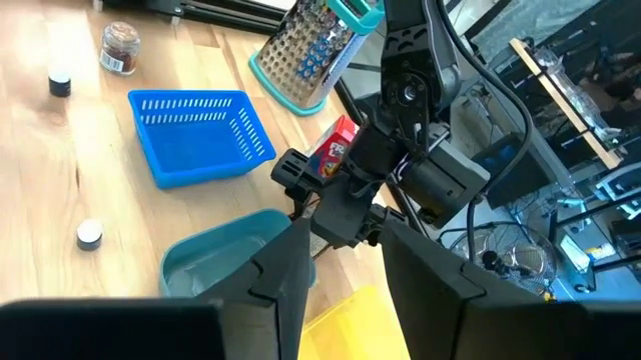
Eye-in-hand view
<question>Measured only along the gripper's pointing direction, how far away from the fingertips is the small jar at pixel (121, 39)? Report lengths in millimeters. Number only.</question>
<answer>327</answer>
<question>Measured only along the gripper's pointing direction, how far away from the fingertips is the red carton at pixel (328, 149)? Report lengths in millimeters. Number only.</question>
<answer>338</answer>
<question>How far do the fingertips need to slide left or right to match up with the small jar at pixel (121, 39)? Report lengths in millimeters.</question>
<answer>left 249</answer>
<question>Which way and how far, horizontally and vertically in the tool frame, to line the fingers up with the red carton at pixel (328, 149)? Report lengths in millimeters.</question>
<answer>right 2, then down 65</answer>
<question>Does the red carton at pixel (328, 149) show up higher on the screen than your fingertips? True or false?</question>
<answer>true</answer>
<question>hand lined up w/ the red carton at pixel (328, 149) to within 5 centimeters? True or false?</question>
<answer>false</answer>
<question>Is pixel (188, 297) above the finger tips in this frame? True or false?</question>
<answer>false</answer>
